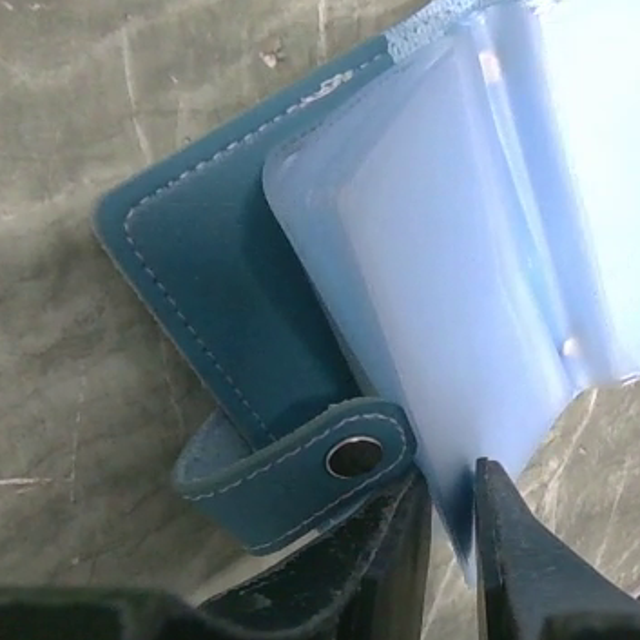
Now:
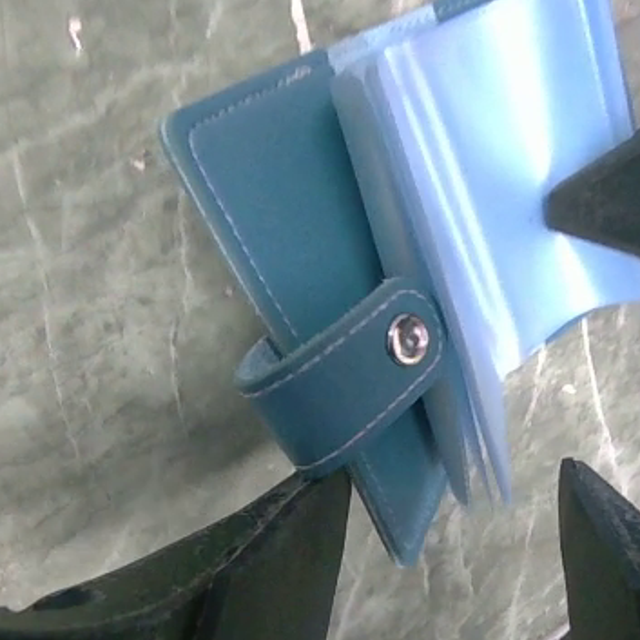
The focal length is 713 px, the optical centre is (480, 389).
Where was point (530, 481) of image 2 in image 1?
[625, 445]
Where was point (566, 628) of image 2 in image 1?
[635, 594]
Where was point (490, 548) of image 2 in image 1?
[580, 516]
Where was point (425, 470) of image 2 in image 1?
moved
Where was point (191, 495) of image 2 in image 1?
hidden
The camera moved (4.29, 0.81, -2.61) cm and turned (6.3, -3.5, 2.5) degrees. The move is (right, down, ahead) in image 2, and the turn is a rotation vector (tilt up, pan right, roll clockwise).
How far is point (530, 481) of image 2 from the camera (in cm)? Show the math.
In image 1: (625, 445)
Lens distortion: small
With the camera's turn undone = (625, 445) rotated by (-6.3, 3.5, -2.5) degrees = (678, 519)
Parallax in x = 678 − 530 = 148 px
Pixels from centre = 678 − 480 = 198 px
Depth = (focal length × move right − pixels from centre × move ahead) / parallax = (713 × 4.29 − 198 × (-2.61)) / 148 = (3058.77 − (-516.78)) / 148 = 3575.55 / 148 = 24.2 cm
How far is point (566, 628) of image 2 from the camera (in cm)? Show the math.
In image 1: (635, 594)
Lens distortion: small
With the camera's turn undone = (635, 594) rotated by (-6.3, 3.5, -2.5) degrees = (699, 678)
Parallax in x = 699 − 566 = 133 px
Pixels from centre = 699 − 480 = 219 px
Depth = (focal length × move right − pixels from centre × move ahead) / parallax = (713 × 4.29 − 219 × (-2.61)) / 133 = (3058.77 − (-571.59)) / 133 = 3630.36 / 133 = 27.3 cm
